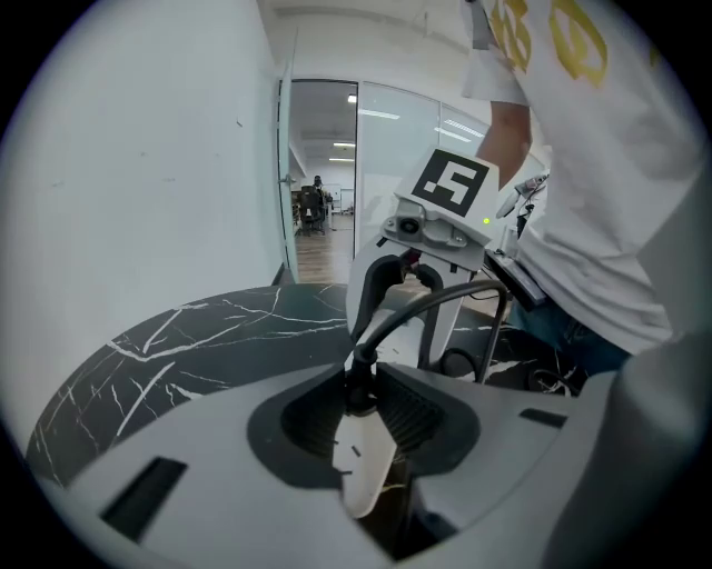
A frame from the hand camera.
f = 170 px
How far does the camera sit from point (350, 155)? Give it in mm. Point (350, 155) sits 3445 mm from the camera.
In the actual world, the hair dryer plug at (358, 387) is how far from point (377, 193)? Give it in mm. The hair dryer plug at (358, 387) and point (377, 193) are 1997 mm apart.
Find the distance between point (399, 296) and the camera. Give it in mm. Point (399, 296) appears at a camera distance of 258 mm.
